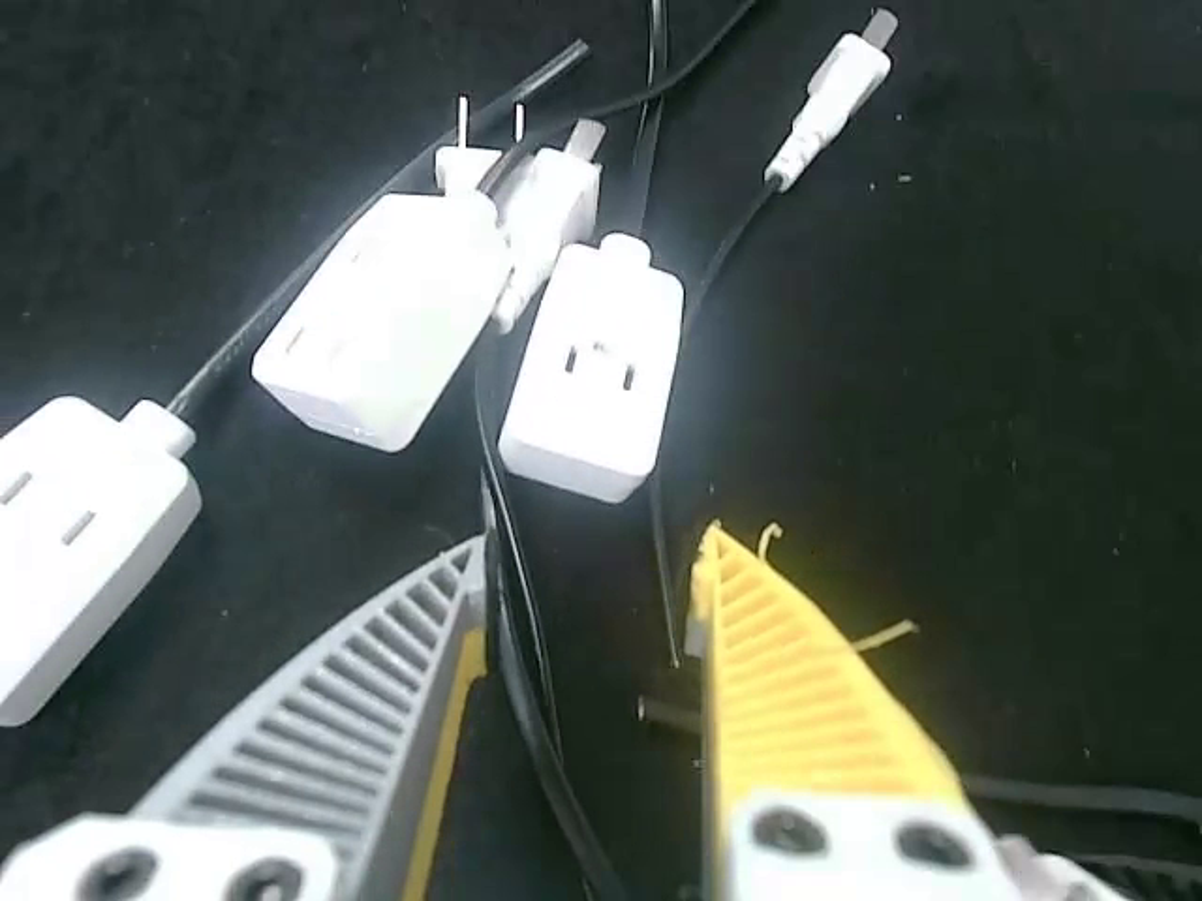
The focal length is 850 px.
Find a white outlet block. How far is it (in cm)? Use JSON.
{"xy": [592, 366], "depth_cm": 17.1}
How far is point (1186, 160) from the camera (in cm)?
27.3
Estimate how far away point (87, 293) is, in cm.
18.0
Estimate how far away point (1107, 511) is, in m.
0.215
